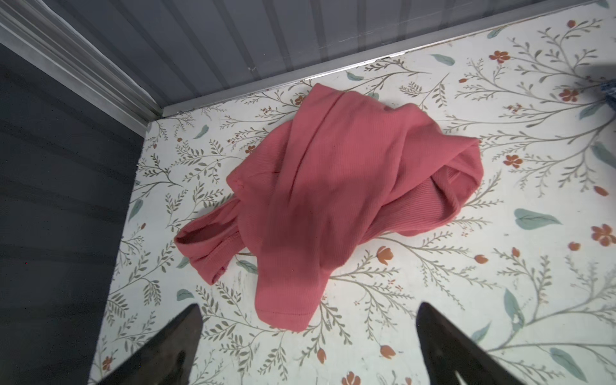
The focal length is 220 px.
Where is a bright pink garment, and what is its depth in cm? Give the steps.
Location: (356, 171)
Opposite edges: (257, 283), (422, 112)
Span in the image = √((422 - 257)² + (283 - 112)²) = 238 px
Physical span ≈ 21.1 cm
Distance from the camera = focal length · physical span / span in the image = 220 · 21.1 / 238 = 19.5 cm
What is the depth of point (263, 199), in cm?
22.8
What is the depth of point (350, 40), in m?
0.31
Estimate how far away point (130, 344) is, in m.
0.24
